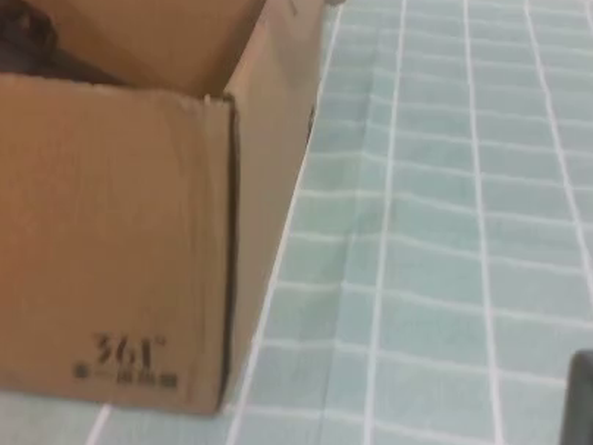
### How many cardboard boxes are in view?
There is one cardboard box in view.

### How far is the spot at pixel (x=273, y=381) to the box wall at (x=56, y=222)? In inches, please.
4 in

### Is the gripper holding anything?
No held object can be seen; only a small dark part shows at the right edge of the photo.

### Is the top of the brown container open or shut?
Its top is open.

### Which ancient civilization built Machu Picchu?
The Inca

